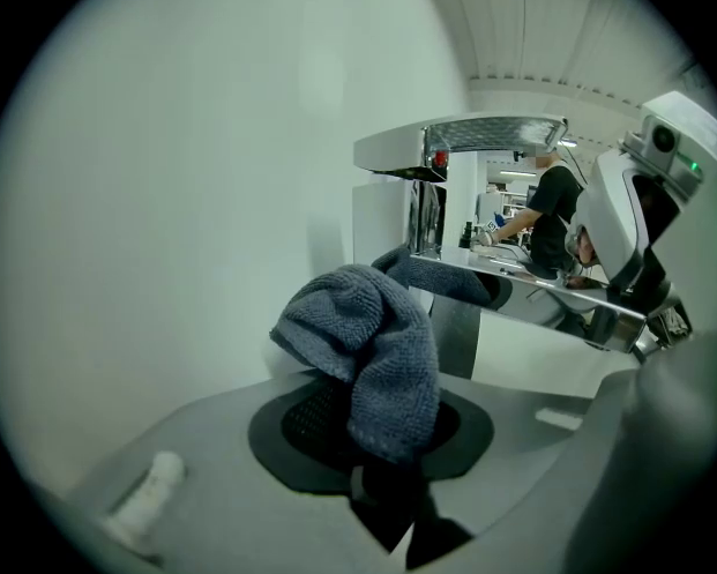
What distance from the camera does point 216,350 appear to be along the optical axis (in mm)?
82

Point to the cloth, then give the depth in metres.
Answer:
(367, 348), 0.081 metres

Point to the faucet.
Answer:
(427,218)

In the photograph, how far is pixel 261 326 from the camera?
10.4cm

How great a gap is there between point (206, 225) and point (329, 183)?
92 millimetres

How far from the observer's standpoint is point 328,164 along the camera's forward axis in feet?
0.39

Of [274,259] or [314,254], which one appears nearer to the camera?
[274,259]

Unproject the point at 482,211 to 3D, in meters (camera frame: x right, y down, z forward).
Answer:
(2.420, -1.470, 2.812)

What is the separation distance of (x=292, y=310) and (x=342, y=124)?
158 mm

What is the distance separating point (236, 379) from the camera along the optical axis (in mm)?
93

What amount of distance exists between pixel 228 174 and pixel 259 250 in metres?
0.05

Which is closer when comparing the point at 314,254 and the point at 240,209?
the point at 240,209

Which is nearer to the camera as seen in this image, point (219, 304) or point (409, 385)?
point (409, 385)

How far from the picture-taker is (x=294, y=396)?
6.7cm

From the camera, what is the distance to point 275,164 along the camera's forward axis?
89 mm

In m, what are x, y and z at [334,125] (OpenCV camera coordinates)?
(-0.021, -0.134, 0.112)

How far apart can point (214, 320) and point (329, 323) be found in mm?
66

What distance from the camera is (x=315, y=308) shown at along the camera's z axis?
85 mm

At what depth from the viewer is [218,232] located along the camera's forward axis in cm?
7.5
